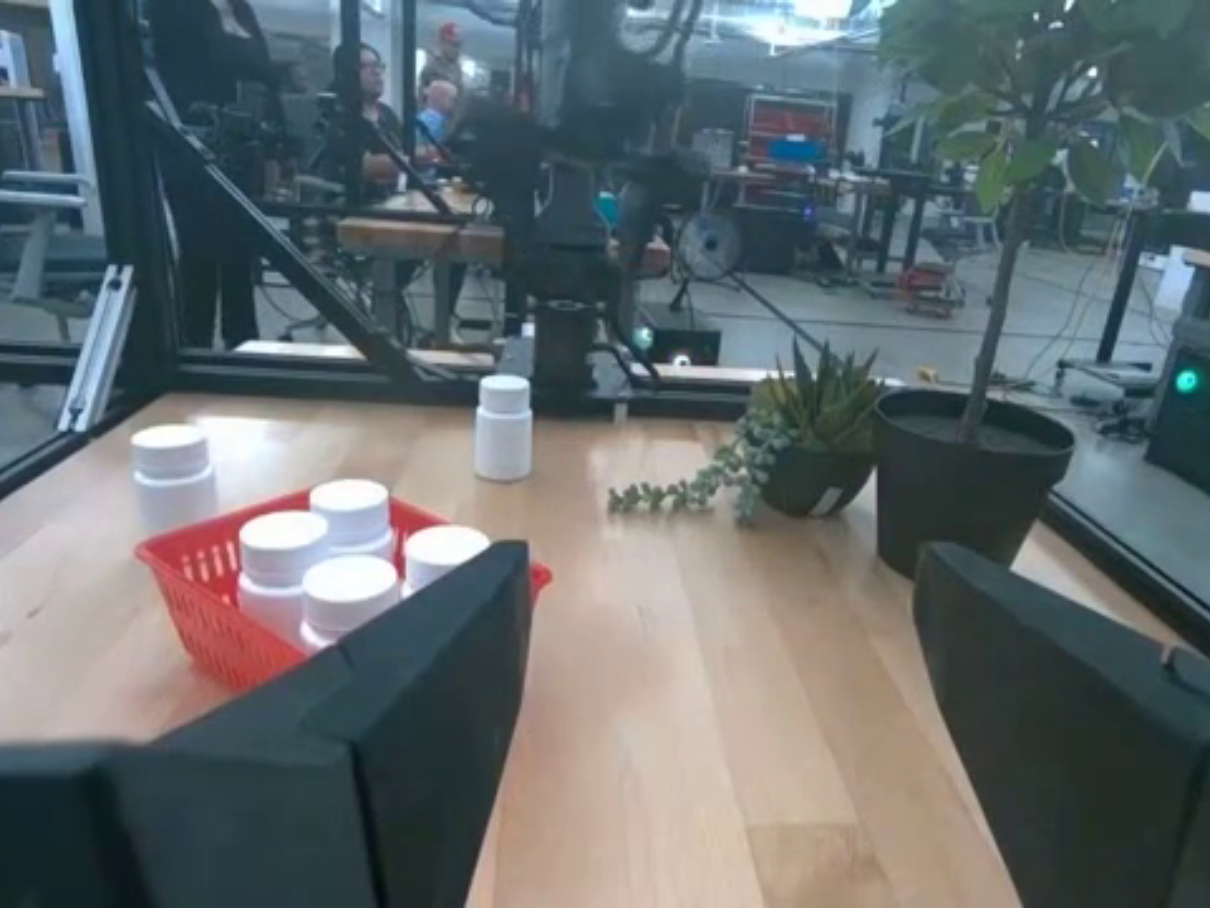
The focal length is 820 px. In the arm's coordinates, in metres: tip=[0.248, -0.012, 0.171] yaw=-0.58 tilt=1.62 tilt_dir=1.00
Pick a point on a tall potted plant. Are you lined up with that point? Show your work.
Tall potted plant: pixel (971, 467)
Going straight down, the gripper lands: below the image
Gap right in the image ≈ 0.174 m
Gap up in the image ≈ 0.334 m
Image right, in the arm's axes = (cos(yaw), sin(yaw)) = (cos(-0.58), sin(-0.58)) = (0.836, -0.548)
Image up, in the arm's axes = (-sin(yaw), cos(yaw)) = (0.548, 0.836)
Move = gap right × image right + gap up × image up = 0.174 × (0.836, -0.548) + 0.334 × (0.548, 0.836) = (0.328, 0.184) m
Target = tip + move = (0.248, -0.012) + (0.328, 0.184) = (0.576, 0.172) m
Distance to move = √(0.328² + 0.184²) = 0.376 m
Lined up (within 0.02 m)? 0.376 ≥ 0.02, so no
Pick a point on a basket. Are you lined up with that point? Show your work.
Basket: pixel (225, 606)
Going straight down, the gripper lands: below the image
Gap right in the image ≈ -0.168 m
Gap up in the image ≈ 0.184 m
Image right, in the arm's axes = (cos(yaw), sin(yaw)) = (cos(-0.58), sin(-0.58)) = (0.836, -0.548)
Image up, in the arm's axes = (-sin(yaw), cos(yaw)) = (0.548, 0.836)
Move = gap right × image right + gap up × image up = -0.168 × (0.836, -0.548) + 0.184 × (0.548, 0.836) = (-0.040, 0.246) m
Target = tip + move = (0.248, -0.012) + (-0.040, 0.246) = (0.208, 0.234) m
Distance to move = √((-0.040)² + 0.246²) = 0.249 m
Lined up (within 0.02 m)? 0.249 ≥ 0.02, so no
